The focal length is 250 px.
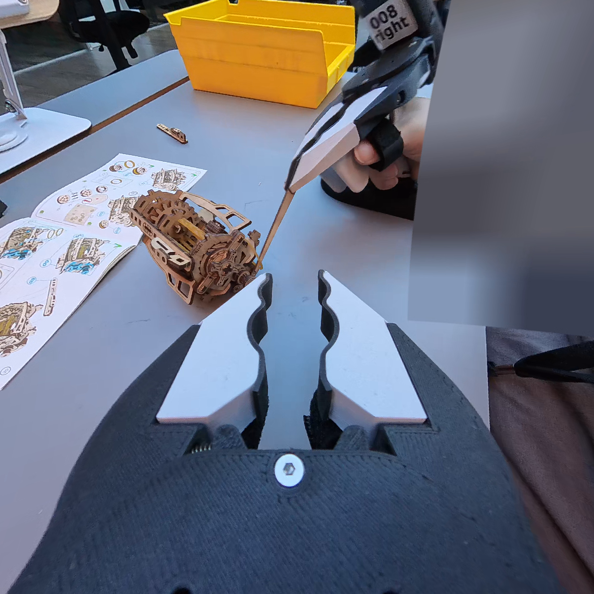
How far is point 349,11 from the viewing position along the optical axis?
48.3cm

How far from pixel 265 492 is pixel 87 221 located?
34.5cm

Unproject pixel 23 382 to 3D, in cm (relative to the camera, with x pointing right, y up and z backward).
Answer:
(-20.2, -6.3, -18.3)

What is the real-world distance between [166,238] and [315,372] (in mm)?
144

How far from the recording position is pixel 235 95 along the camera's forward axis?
19.18 inches

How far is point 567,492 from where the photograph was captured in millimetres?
162

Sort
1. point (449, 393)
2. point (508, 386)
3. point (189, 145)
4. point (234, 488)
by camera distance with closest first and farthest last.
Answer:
point (234, 488) → point (449, 393) → point (508, 386) → point (189, 145)

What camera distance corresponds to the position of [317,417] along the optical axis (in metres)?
0.172

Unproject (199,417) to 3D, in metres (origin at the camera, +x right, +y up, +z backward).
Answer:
(-0.025, -0.031, -0.064)

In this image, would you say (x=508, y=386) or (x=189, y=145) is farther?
(x=189, y=145)

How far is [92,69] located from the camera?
2815 millimetres

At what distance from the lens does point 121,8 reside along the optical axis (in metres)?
2.266

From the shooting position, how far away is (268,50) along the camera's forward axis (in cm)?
40.7

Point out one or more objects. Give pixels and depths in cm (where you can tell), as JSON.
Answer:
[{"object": "thin wooden strip", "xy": [277, 221], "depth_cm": 21.3}, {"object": "grey desk", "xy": [225, 154], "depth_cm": 36.8}, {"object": "half-built wooden model", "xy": [196, 244]}]

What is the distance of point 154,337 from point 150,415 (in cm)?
16.1

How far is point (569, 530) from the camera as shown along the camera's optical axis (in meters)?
0.157

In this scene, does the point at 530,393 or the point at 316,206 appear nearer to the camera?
the point at 530,393

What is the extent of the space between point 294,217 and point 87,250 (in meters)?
0.215
